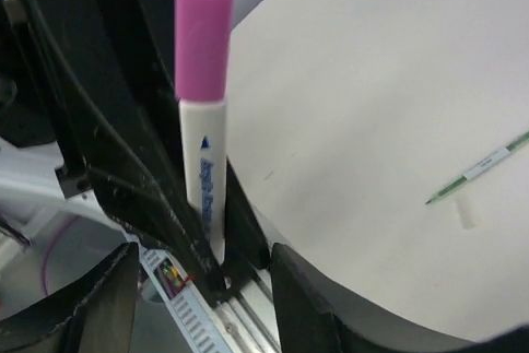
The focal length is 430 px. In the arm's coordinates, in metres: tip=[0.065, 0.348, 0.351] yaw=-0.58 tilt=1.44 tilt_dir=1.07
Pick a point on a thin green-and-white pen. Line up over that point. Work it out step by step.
Thin green-and-white pen: pixel (528, 136)
Going straight down, the gripper lands at: (203, 253)
Offset right in the picture ~ 0.187 m
Offset up in the picture ~ 0.218 m
Picture right, in the arm's axes = (cos(yaw), sin(yaw)) = (cos(-0.58), sin(-0.58)) = (0.836, -0.548)
Picture up, in the arm's axes = (-sin(yaw), cos(yaw)) = (0.548, 0.836)
Move = offset right * picture right + offset up * picture up = 0.187 * (0.836, -0.548) + 0.218 * (0.548, 0.836) = (0.276, 0.080) m
New position = tip + move = (0.065, 0.348) + (0.276, 0.080) = (0.341, 0.428) m
Length of the move = sqrt(0.276**2 + 0.080**2) = 0.287 m
Lined up before the move (within 0.02 m)? 0.287 >= 0.02, so no
